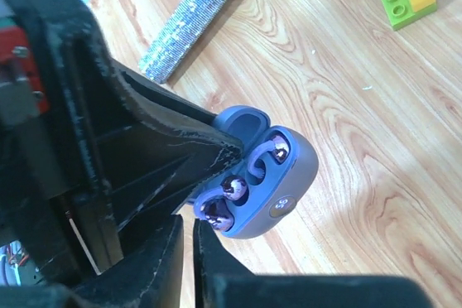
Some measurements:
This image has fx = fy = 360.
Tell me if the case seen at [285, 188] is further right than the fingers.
Yes.
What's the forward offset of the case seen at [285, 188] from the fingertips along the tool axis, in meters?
0.021 m forward.
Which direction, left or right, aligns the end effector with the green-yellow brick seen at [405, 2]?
That's right.
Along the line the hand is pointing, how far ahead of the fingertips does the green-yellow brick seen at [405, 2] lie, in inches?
Roughly 8.2 in.
